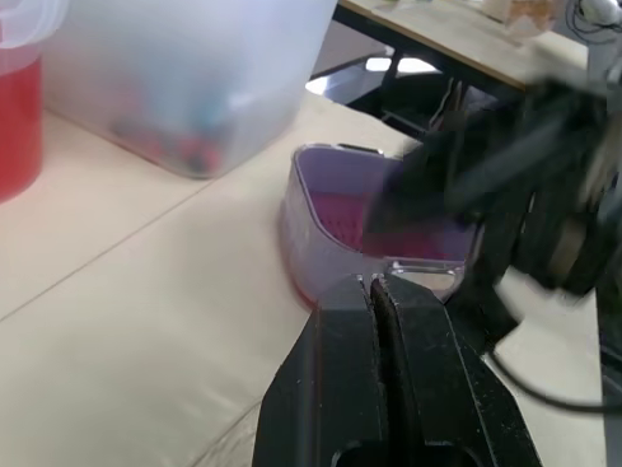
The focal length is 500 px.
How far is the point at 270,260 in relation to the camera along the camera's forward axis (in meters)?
0.412

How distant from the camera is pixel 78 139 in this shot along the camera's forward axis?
46.9 centimetres

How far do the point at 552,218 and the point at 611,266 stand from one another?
2.4 centimetres

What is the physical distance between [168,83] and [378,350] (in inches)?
15.47

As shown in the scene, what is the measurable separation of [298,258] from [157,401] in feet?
0.449

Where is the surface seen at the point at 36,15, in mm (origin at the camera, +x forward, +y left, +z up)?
(312, 167, 132)

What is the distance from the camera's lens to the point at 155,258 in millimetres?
380

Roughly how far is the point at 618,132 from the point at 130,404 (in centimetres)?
26.5

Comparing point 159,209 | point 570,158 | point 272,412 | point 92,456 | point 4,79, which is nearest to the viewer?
point 272,412

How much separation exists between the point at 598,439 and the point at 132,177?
433mm

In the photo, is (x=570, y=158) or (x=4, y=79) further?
(x=4, y=79)

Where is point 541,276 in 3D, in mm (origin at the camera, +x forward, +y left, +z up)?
(164, -76, -14)

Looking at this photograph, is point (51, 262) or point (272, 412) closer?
point (272, 412)

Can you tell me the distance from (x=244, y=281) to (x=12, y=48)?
0.715ft

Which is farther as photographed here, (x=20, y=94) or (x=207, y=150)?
(x=207, y=150)

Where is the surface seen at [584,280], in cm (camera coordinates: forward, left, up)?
(15.7, -8.7, -1.5)

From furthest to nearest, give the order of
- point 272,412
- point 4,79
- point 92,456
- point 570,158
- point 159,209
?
point 159,209 > point 4,79 > point 92,456 > point 570,158 > point 272,412

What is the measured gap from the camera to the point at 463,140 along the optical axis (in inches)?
4.89

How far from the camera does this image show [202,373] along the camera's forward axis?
30.9 centimetres

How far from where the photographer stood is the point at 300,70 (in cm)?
53.1

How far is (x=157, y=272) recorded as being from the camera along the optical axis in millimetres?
369

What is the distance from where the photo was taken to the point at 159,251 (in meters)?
0.387

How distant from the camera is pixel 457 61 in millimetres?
1222
